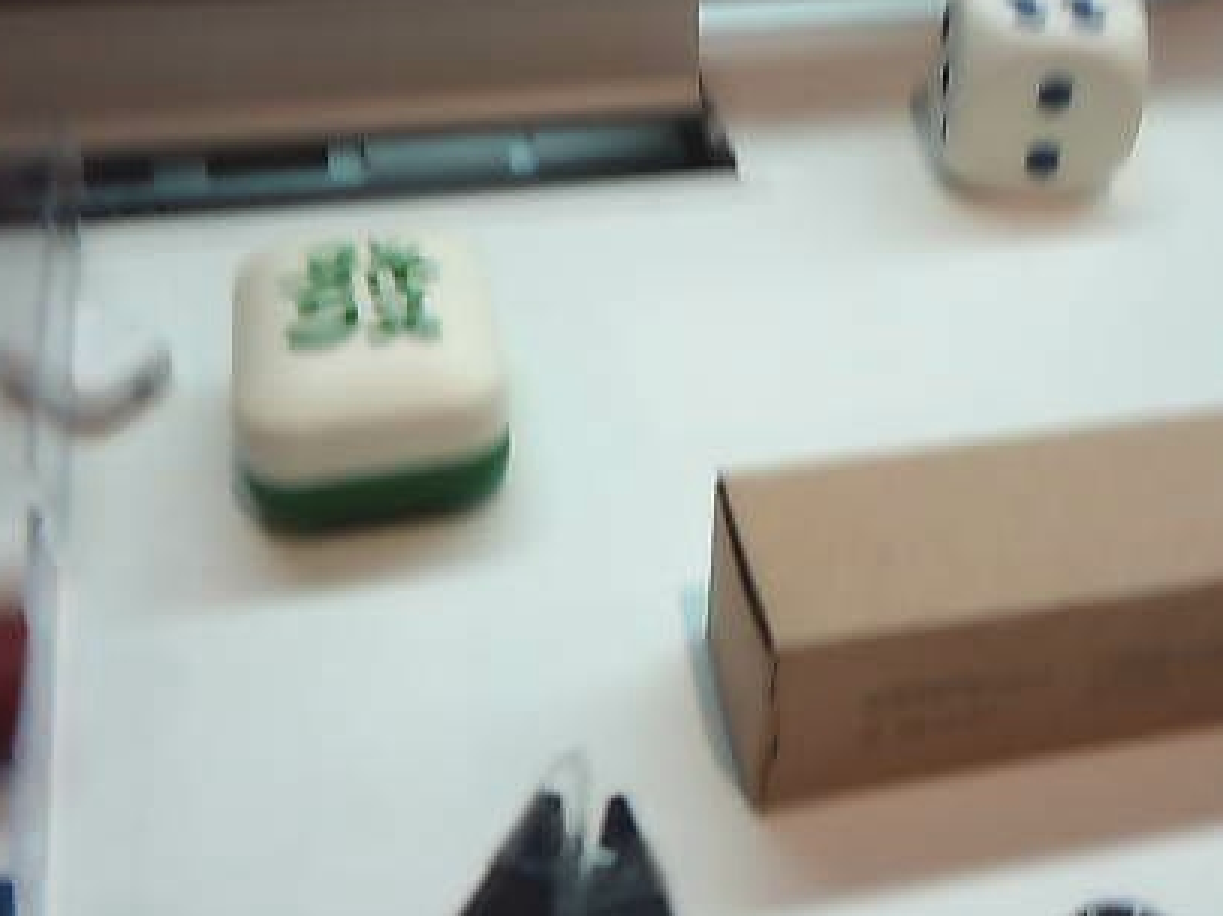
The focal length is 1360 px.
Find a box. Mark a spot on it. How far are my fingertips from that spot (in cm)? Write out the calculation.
Where the fingertips would meet: pixel (575, 853), depth ≈ 9.5 cm
Box: pixel (995, 601), depth ≈ 36.1 cm
Forward = object depth − fingertip depth = 36.1 − 9.5 = 26.6 cm
Right of the fingertips ≈ 8.5 cm
Down from the fingertips ≈ 4.0 cm
Total distance = √(forward² + right² + down²) = √(26.6² + 8.5² + 4.0²) = 28.2 cm
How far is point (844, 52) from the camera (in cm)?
73.1
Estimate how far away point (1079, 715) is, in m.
0.393
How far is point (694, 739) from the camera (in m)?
0.402
